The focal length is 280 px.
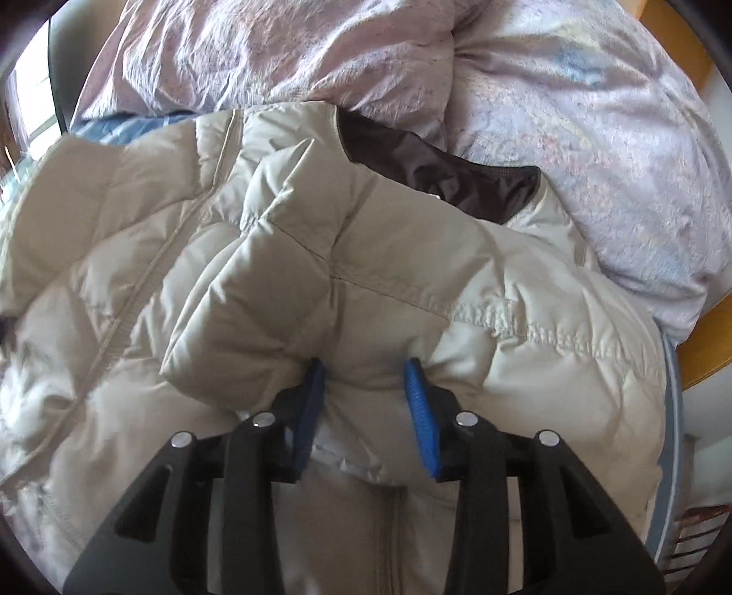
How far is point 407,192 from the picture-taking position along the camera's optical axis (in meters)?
0.168

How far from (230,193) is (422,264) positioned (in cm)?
12.9

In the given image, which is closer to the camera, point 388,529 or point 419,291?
point 388,529

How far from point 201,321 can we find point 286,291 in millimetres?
34

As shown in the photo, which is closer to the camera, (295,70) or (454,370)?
(454,370)

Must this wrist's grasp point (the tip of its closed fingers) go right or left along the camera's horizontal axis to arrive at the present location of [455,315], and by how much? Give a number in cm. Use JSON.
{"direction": "right", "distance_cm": 4.5}

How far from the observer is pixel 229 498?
1.79 inches

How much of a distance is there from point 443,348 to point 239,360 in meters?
0.092

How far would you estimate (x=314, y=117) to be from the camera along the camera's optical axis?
18.9cm

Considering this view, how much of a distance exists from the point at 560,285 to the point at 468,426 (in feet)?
0.440

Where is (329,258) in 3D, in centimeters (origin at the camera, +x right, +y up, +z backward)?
(-1.6, 1.8, -12.5)

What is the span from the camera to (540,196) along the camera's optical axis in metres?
0.201

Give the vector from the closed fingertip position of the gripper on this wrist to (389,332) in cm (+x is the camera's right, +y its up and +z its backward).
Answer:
(1.0, 2.1, 0.1)

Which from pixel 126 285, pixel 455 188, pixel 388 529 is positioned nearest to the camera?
pixel 388 529

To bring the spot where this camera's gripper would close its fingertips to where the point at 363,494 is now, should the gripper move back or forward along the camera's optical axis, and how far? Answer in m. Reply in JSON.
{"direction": "back", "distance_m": 0.035}

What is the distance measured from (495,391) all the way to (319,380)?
84 mm

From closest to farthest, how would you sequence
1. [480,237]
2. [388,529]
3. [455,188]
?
1. [388,529]
2. [480,237]
3. [455,188]

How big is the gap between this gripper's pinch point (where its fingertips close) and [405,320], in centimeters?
3.2

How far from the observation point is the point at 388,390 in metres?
0.124

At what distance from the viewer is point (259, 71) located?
7.27 inches

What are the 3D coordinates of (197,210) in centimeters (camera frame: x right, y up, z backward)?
(-10.7, 5.6, -15.0)

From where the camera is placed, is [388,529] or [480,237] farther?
[480,237]

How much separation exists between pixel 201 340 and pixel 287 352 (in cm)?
3.8

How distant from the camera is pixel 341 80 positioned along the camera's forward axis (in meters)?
0.187

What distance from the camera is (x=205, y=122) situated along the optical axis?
0.185 m

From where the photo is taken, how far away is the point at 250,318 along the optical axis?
8.9 cm

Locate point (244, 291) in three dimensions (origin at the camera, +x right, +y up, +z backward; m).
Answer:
(-0.039, 0.002, -0.086)
